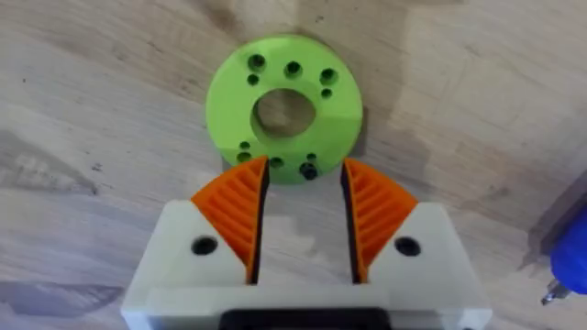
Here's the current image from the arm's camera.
- point (17,251) further than 600 millimeters from cam
- No.
- Report the depth value at point (518,96).
- 205 millimeters.
- Which is nearer to us in this shot, point (185,110) or point (279,261)?
- Point (185,110).
- What's the length of the vector from point (304,114) to point (327,182)?
- 54 millimeters.
- Estimate depth: point (547,185).
- 235 millimeters.
- Can you tell how far point (327,182) is from the camera?
- 234 millimeters.
- Depth of point (304,114) from the viewer?
- 208 millimeters.
